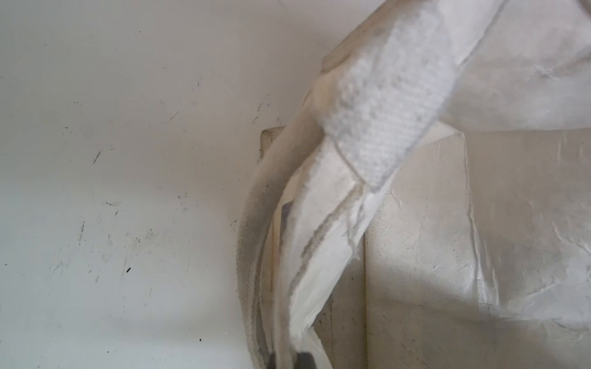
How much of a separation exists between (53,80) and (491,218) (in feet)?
1.425

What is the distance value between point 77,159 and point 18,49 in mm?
118

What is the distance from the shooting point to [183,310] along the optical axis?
0.885 ft

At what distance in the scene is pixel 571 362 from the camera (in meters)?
0.236

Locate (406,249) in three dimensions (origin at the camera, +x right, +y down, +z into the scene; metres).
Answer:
(0.122, 0.069, 0.322)

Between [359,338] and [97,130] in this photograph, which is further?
[359,338]

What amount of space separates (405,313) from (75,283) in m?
0.325

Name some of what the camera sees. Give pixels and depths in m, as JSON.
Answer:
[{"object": "strap", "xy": [383, 125], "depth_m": 0.067}, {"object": "desk", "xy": [57, 171], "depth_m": 0.267}]

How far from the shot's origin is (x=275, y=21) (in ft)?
1.337

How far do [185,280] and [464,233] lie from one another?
11.03 inches

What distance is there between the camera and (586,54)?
0.396 feet

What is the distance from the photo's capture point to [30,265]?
0.787 ft

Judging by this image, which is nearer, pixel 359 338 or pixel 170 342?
pixel 170 342

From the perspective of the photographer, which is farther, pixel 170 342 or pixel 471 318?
pixel 471 318

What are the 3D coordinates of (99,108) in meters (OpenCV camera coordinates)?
(-0.197, -0.070, 0.296)

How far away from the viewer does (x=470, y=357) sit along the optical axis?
0.282 m

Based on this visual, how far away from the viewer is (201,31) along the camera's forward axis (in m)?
0.362

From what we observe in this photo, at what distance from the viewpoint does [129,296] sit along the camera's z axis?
25.8 cm
